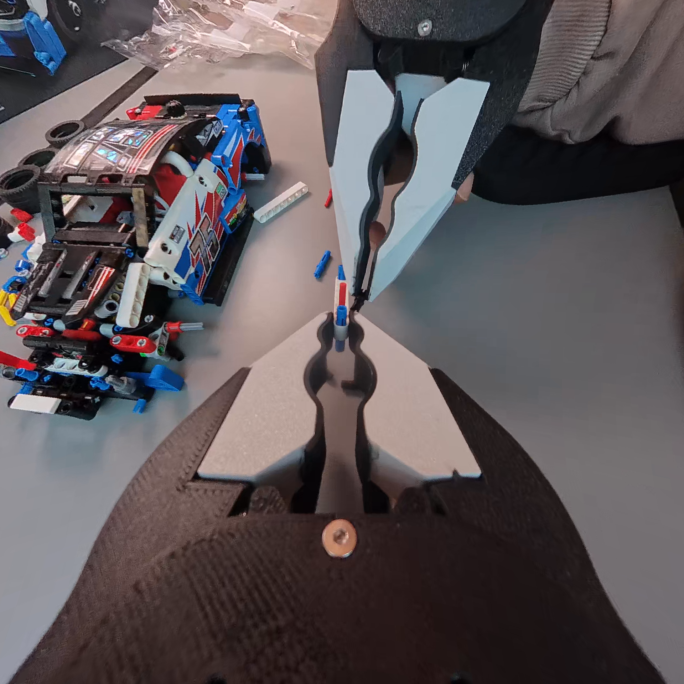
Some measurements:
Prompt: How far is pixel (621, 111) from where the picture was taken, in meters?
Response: Approximately 0.197 m.

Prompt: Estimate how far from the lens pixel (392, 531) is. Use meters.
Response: Approximately 0.051 m.

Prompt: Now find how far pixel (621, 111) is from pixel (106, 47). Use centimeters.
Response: Approximately 62.1 cm.

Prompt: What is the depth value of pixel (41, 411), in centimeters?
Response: Approximately 15.2 cm.

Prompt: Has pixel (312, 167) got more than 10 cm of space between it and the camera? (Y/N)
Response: Y.

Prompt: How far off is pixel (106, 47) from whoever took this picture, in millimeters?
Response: Approximately 406 mm.

